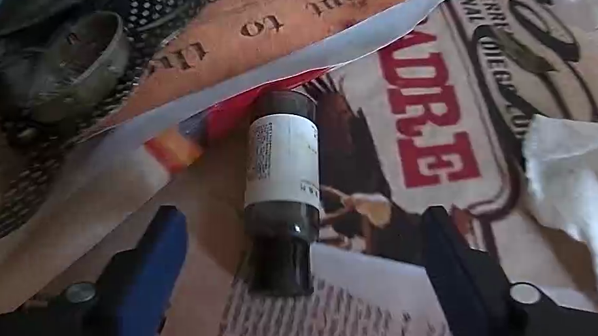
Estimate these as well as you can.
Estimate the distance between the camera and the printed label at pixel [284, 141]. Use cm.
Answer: roughly 14 centimetres
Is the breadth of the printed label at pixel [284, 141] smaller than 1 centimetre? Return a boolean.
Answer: false
